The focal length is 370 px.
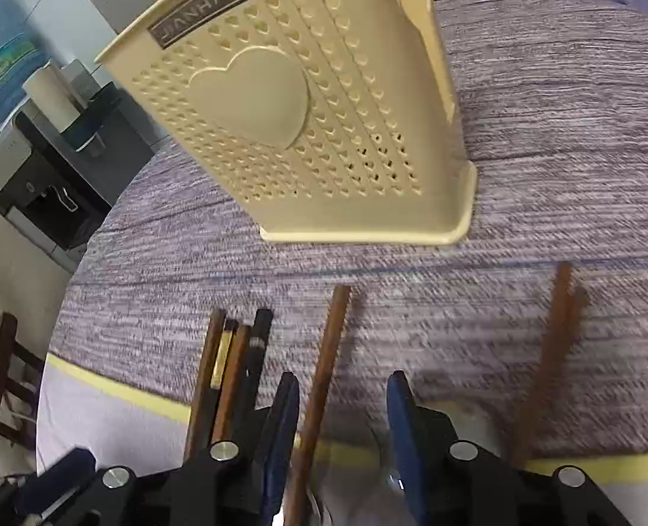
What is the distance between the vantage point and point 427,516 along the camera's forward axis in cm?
6.1

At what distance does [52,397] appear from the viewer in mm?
265

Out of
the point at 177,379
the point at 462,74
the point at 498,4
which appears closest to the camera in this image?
the point at 177,379

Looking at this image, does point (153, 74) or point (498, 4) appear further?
point (498, 4)

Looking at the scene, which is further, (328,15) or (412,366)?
(412,366)

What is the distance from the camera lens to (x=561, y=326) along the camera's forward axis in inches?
4.72

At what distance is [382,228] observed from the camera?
0.186m

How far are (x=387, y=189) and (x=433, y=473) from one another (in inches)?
4.68

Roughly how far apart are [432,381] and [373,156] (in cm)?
9.5

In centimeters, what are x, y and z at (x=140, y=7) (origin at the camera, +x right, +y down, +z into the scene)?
(-50.2, -69.8, 71.6)

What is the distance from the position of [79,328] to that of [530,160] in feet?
1.312

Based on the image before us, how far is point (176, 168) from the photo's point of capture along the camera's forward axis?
0.390 m

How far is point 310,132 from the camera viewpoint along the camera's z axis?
0.471 feet

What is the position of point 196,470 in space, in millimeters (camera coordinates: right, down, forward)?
(-29, 46, 69)

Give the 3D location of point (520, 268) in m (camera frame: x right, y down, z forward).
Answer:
(0.088, 0.001, 0.148)

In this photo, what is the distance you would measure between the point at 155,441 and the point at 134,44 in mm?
208

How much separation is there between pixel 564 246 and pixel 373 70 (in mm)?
115

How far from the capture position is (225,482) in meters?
0.069

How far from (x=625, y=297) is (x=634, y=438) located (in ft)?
0.196

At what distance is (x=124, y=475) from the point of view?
6.5 centimetres

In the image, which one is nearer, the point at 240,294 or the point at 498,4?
the point at 240,294

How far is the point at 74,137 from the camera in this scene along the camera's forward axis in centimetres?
66.8

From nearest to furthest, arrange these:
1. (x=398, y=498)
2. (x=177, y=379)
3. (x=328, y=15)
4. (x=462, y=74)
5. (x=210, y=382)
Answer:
(x=328, y=15) < (x=398, y=498) < (x=210, y=382) < (x=177, y=379) < (x=462, y=74)
